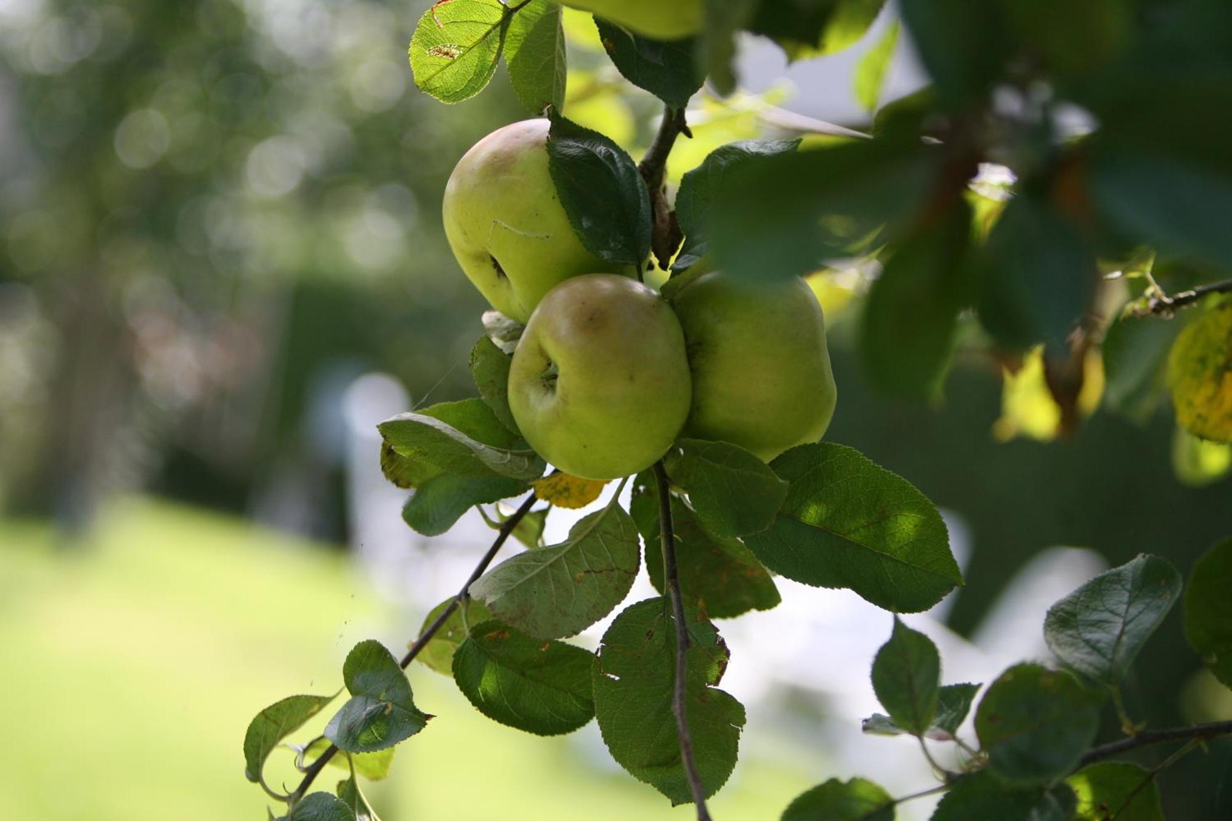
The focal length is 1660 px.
nearer of the thin twig located at (430,629) and the green apple located at (600,377) = green apple
required jaw opening for the green leaf located at (857,531) (centimetres) = 4.4
the green apple located at (600,377) grasp width (centimetres) = 6.8
width (the thin twig located at (430,629)) (centimetres) = 0.4
physical length of the green leaf located at (857,531) (centimetres) = 7.4
the green leaf located at (857,531) depth estimate (centimetres) = 55.8
